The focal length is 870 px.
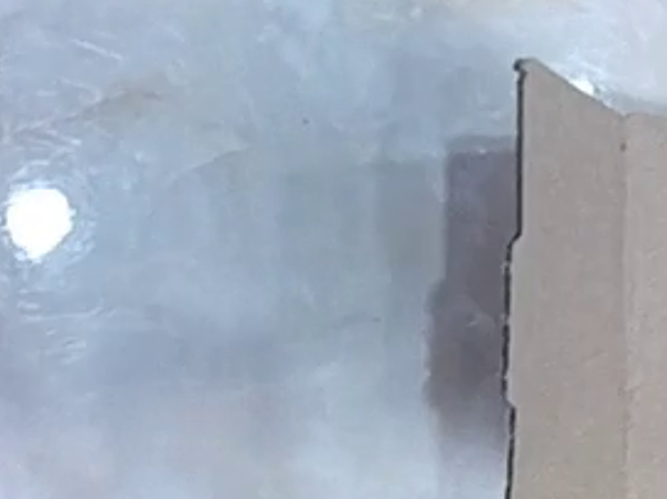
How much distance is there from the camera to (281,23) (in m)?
0.193

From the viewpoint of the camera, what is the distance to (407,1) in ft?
0.660

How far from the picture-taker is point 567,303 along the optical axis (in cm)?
17.2

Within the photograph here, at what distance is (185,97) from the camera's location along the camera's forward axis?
0.611 ft

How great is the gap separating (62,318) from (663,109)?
0.521 feet

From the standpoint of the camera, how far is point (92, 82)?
0.181 metres

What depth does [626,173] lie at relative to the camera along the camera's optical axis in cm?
20.8

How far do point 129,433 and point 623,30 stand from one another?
15.9 cm

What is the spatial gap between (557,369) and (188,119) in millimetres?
94

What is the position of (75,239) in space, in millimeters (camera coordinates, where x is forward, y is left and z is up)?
(178, 54, 1)

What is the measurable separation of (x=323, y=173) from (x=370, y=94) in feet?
0.071

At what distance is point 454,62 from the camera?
0.666 ft

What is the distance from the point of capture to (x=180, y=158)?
0.185 meters

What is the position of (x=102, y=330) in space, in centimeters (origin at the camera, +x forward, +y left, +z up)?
(17.8, 4.8, -1.7)

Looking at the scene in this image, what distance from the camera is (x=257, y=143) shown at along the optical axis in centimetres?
18.9

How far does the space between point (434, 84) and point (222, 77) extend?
1.97 inches

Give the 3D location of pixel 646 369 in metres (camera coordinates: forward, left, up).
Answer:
(0.208, -0.078, -0.031)

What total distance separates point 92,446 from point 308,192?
0.237ft

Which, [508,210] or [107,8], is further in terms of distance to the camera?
[508,210]

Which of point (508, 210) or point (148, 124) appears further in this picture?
point (508, 210)
